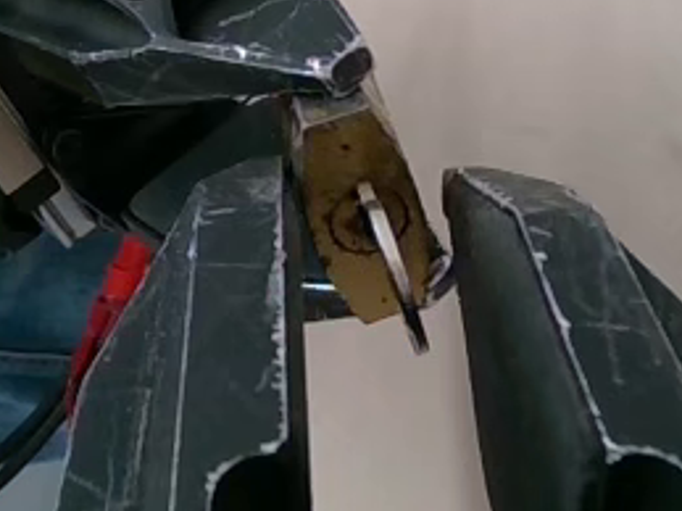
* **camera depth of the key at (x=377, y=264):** 106 mm.
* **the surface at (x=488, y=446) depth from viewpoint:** 82 mm.
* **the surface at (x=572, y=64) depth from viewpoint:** 227 mm.
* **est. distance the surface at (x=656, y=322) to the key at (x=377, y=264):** 37 mm.
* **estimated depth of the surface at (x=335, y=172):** 100 mm.
